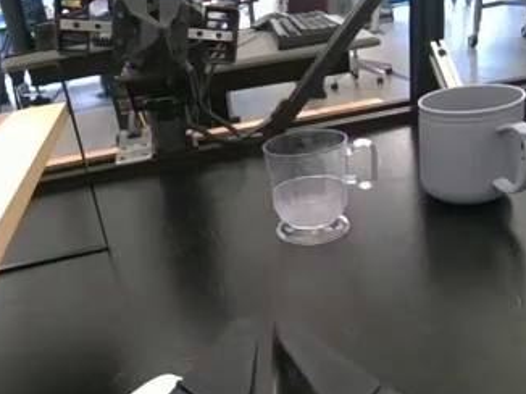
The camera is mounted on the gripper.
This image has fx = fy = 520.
If the handle seen at (521, 128) were pushed directly away from the centre of the photo, which way would it move in the image, left or right?
[a] left
[b] right
b
Suppose the arm on whichever side of the frame is closer handles the handle seen at (521, 128). Is that the right-side arm?
[a] yes
[b] no
a
